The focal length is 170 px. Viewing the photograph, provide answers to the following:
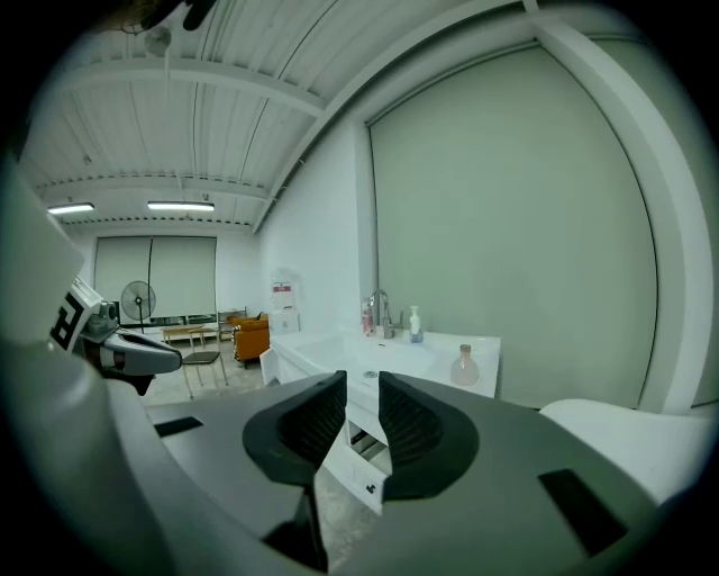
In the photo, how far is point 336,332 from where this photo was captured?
1.067 metres

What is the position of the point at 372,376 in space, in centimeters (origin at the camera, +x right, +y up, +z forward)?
(5.0, -40.7, 72.6)

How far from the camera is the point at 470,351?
40.0 centimetres

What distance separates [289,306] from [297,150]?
1888 millimetres

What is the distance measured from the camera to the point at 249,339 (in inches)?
82.36

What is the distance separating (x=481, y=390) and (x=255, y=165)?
3353 mm

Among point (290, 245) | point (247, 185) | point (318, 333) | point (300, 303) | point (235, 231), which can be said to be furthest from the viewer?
point (235, 231)

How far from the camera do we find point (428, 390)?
0.285 ft

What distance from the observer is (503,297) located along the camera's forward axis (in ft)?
2.100

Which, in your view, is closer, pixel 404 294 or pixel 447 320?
pixel 447 320

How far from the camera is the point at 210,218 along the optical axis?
3.442 m

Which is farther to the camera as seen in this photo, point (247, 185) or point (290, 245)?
point (247, 185)

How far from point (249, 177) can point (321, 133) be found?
1563 mm

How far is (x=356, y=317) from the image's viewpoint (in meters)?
1.115

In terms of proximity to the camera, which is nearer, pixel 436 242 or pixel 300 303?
pixel 436 242

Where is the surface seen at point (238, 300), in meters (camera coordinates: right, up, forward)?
(-3.270, -0.357, 3.951)

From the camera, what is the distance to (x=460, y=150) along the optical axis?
2.419ft

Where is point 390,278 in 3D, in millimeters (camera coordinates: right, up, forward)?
(191, 60, 1109)

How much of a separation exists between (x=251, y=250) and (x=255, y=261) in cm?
34.9

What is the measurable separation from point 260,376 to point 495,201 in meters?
2.833

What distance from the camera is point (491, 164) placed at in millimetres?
631

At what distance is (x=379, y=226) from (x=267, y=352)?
171.5 centimetres

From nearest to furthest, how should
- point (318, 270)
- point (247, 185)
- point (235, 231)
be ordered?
1. point (318, 270)
2. point (247, 185)
3. point (235, 231)
